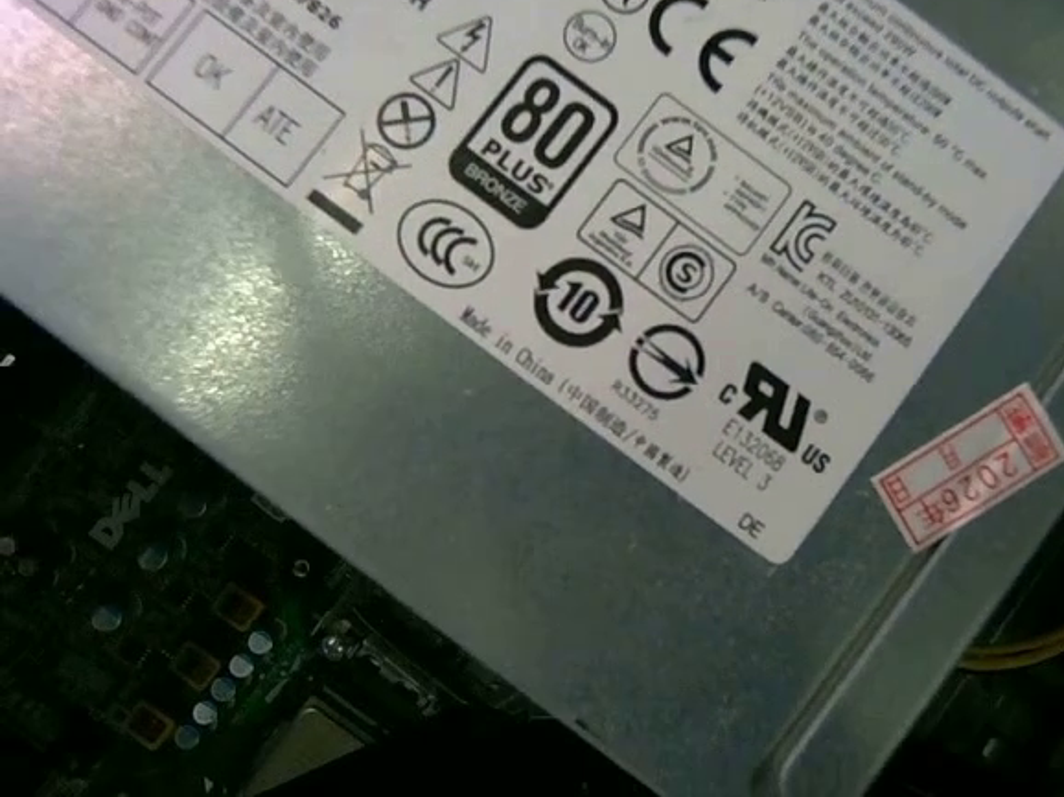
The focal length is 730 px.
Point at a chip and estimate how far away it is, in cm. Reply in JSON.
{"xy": [240, 608], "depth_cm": 18.9}
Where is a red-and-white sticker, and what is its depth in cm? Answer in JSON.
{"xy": [991, 455], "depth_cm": 5.7}
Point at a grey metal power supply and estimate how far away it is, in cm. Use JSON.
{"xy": [722, 669], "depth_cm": 5.6}
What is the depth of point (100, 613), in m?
0.189
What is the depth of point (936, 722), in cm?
20.5
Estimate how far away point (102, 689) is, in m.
0.189
